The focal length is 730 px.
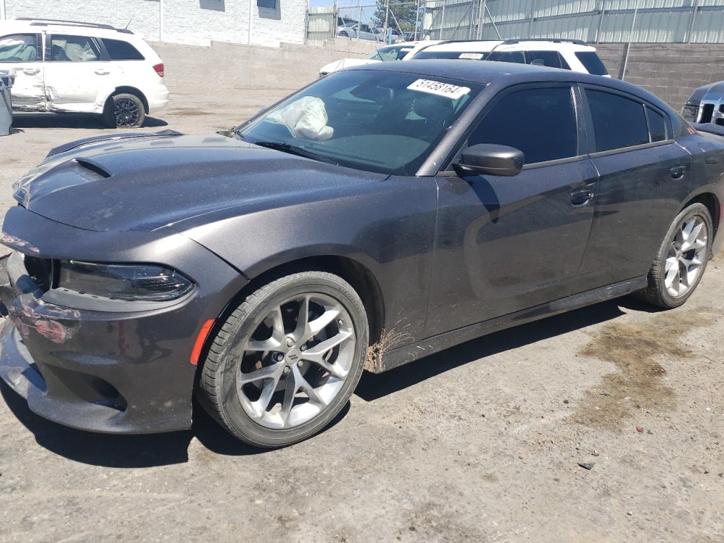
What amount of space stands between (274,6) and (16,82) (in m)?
21.0

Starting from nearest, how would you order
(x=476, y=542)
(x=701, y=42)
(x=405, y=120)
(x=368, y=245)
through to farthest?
(x=476, y=542) < (x=368, y=245) < (x=405, y=120) < (x=701, y=42)

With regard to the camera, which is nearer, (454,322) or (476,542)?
(476,542)

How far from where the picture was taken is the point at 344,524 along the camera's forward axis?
281cm

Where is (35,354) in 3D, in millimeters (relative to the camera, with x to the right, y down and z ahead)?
(-1292, 331, 2887)

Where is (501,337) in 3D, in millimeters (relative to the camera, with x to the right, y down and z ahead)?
(915, 436, 4788)

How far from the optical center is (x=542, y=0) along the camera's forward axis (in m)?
25.5

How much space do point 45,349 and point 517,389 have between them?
2.45 meters

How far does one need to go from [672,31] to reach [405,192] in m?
19.7

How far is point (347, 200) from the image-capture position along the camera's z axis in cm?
326

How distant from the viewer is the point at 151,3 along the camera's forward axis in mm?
28094

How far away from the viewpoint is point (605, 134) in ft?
14.8

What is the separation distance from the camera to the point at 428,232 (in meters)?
3.48

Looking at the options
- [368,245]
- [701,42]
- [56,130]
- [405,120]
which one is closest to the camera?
[368,245]

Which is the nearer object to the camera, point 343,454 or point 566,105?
point 343,454

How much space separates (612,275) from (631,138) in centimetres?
90

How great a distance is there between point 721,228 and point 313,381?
3834 mm

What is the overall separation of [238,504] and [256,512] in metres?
0.09

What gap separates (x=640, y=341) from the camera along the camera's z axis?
4893 mm

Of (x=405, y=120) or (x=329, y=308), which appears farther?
(x=405, y=120)

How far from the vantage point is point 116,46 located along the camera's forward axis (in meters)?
13.9

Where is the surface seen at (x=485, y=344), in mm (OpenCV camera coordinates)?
(793, 467, 4655)

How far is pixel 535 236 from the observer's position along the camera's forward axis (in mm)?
3994
